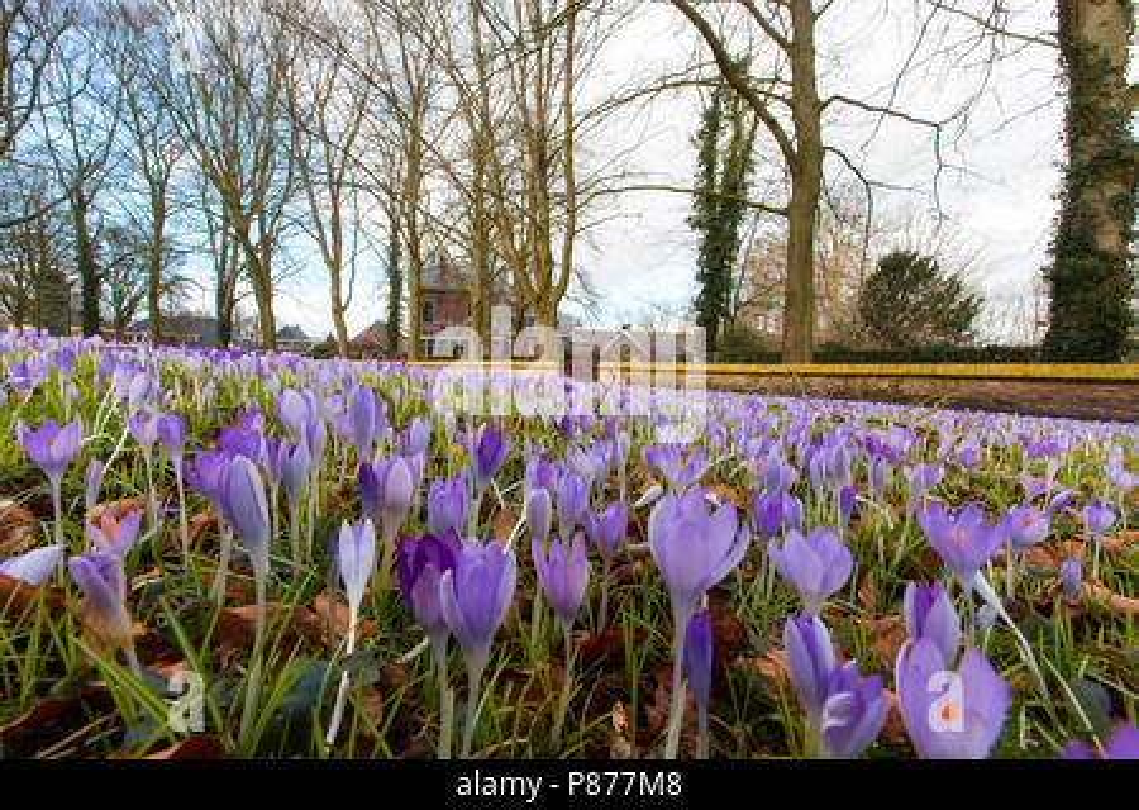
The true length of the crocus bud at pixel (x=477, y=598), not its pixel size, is 5 centimeters.
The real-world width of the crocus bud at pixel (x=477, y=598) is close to 3 centimeters.
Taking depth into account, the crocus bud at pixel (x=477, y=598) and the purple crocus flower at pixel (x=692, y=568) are 9 centimeters apart.
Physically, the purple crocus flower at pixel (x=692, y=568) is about 11 centimeters in length.
